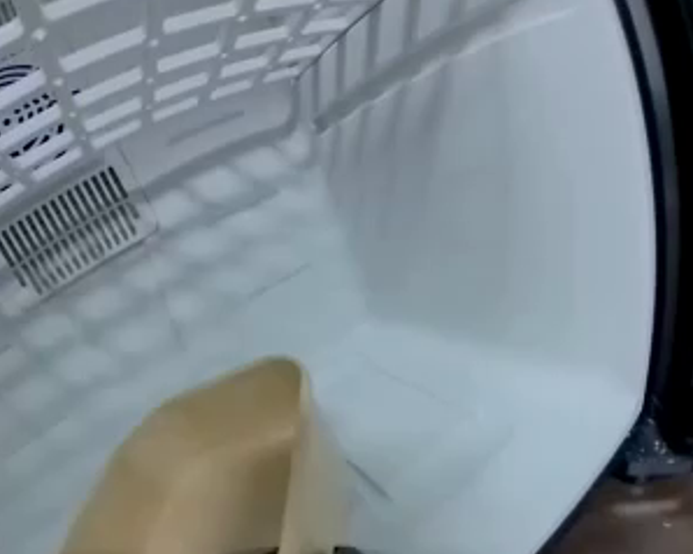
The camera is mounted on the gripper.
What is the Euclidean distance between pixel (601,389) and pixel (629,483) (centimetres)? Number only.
6.7
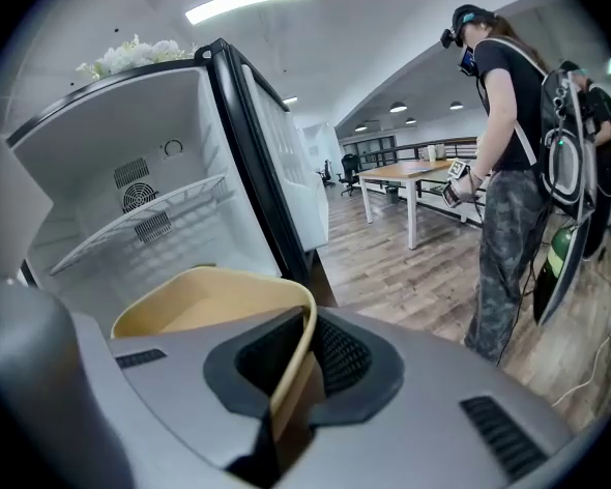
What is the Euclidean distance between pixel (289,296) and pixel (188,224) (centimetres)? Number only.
38.7
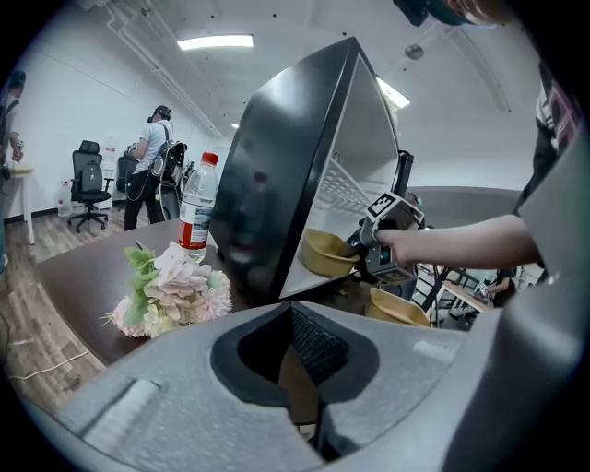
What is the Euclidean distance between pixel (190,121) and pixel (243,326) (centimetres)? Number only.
531.8
